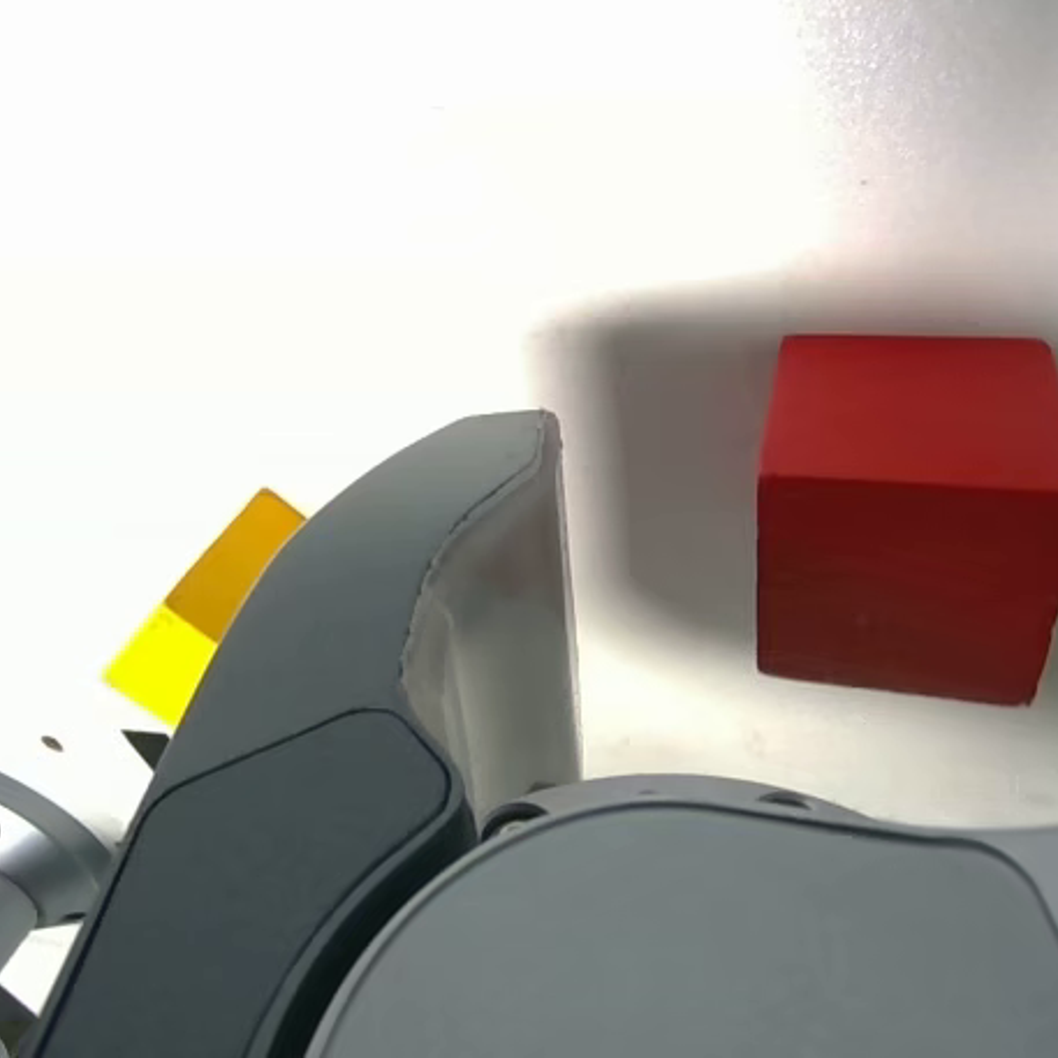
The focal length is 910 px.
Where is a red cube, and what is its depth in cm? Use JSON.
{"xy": [922, 478], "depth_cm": 11.2}
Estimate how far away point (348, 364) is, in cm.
18.0
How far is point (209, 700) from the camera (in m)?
0.08
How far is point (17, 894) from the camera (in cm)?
35.4
